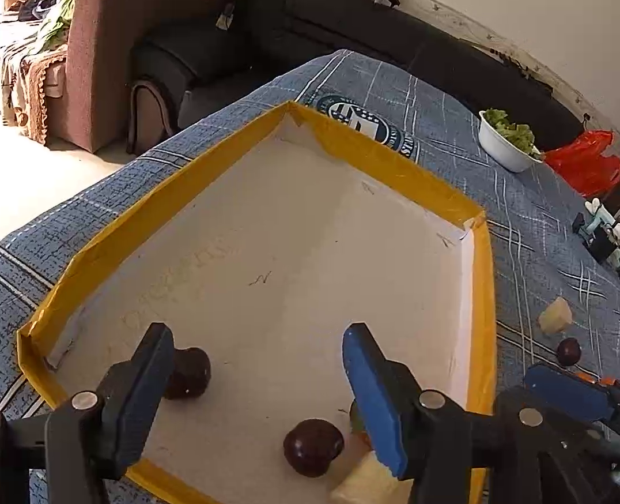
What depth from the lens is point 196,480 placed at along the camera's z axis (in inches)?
5.19

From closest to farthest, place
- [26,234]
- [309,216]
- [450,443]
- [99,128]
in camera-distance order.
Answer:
[450,443]
[26,234]
[309,216]
[99,128]

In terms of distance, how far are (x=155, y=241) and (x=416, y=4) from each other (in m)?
1.768

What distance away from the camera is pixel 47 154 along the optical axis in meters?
1.182

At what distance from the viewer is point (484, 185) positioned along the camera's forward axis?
46.6cm

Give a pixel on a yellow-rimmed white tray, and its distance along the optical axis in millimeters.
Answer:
(169,207), 208 millimeters

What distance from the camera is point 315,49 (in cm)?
136.1

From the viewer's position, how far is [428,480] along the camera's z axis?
0.056 metres

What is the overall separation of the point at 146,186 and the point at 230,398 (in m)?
0.162

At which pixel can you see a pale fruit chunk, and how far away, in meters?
[367, 492], 0.138 meters

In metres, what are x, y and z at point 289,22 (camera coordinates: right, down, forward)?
(-0.059, -1.019, 1.346)

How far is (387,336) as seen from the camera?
232 millimetres

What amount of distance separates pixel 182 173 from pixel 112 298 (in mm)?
87

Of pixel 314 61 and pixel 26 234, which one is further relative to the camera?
pixel 314 61

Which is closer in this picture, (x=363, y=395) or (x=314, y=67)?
(x=363, y=395)

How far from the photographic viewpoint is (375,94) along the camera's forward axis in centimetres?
54.9

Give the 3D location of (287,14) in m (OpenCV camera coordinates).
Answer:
(-0.064, -1.062, 1.331)

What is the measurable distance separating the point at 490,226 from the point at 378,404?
1.244 ft

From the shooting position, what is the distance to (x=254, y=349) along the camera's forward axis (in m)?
0.191
